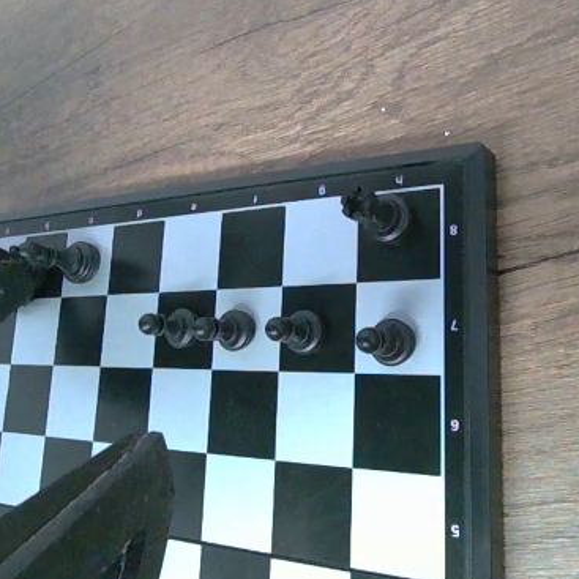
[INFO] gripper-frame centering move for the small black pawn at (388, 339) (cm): right 0.2 / down 4.0
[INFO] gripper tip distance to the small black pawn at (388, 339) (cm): 10.6
